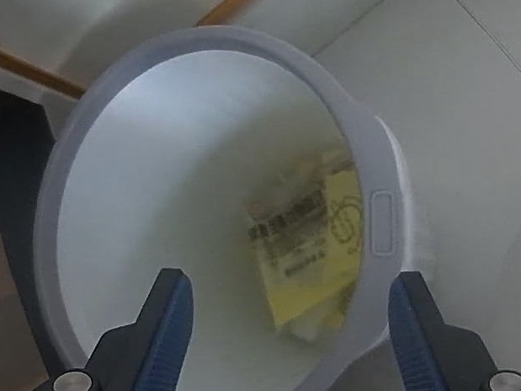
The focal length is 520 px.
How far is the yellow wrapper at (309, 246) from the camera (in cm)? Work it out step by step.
Real span ≈ 12.7 cm
Endpoints: (297, 175), (325, 337)
Span in pixels = √((325 - 297)² + (337 - 175)²) = 164 px
Distance from the camera = focal length · real span / span in pixels = 520 · 12.7 / 164 = 40.3 cm
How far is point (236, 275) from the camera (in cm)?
41.2
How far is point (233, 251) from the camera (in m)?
0.412
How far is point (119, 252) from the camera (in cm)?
31.7
